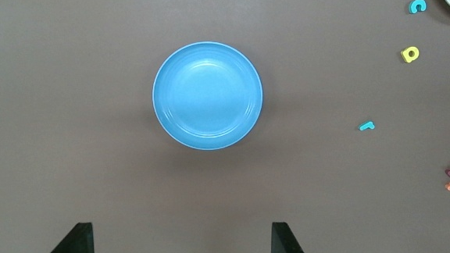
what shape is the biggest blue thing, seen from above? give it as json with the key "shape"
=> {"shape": "circle"}
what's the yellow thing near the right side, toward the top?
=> a small yellow letter-shaped piece
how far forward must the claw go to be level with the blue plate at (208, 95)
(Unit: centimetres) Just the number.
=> 40
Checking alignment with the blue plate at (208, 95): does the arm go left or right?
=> right
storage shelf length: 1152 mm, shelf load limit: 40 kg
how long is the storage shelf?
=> 1152 mm
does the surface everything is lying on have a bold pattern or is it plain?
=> it's plain, with no bold pattern on it.
